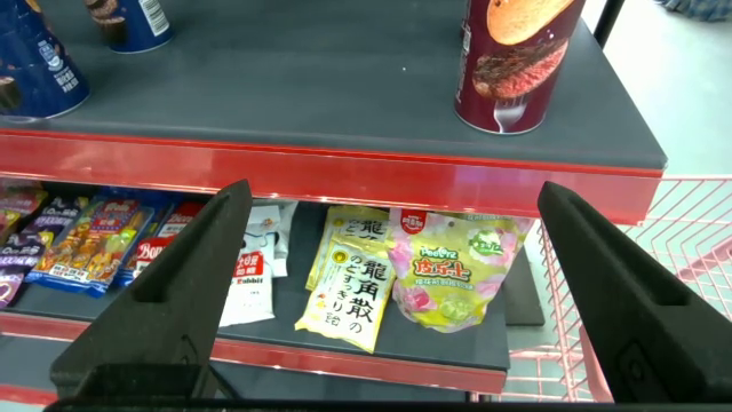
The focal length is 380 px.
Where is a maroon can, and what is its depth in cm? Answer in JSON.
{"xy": [519, 30], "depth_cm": 21.4}
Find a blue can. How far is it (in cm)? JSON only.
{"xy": [133, 23], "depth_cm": 35.2}
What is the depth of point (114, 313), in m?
0.07
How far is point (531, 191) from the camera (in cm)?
25.9
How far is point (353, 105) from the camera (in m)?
0.29
